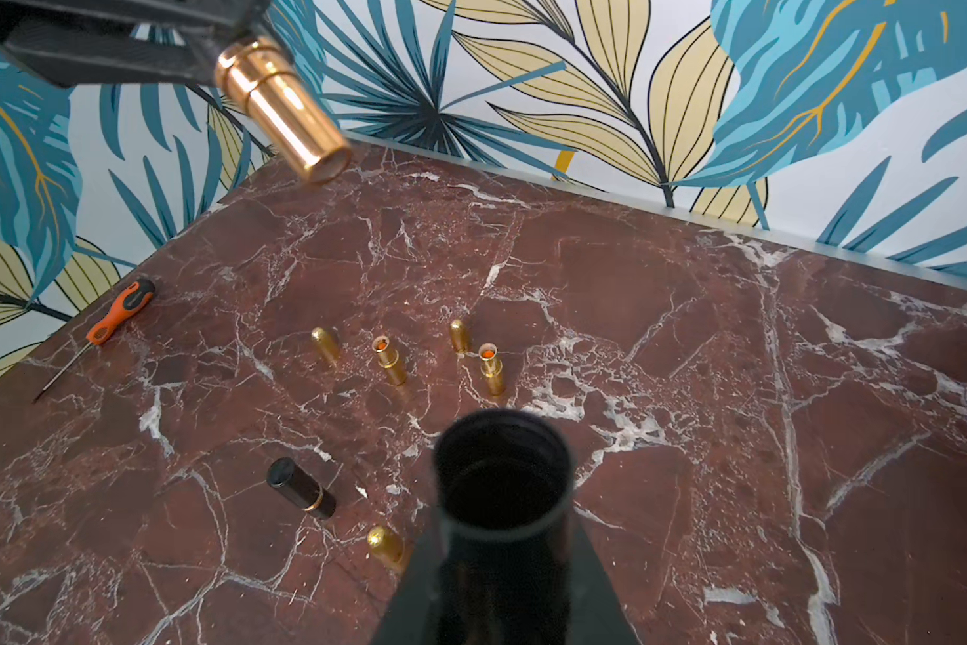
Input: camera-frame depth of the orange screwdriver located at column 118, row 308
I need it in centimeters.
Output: 52.8 cm from the camera.
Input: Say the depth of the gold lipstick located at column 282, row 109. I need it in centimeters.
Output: It's about 12.0 cm away.
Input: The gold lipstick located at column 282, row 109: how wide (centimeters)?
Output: Looks like 1.6 cm.
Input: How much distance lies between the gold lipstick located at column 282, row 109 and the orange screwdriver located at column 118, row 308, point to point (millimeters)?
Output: Roughly 575 mm in a straight line.
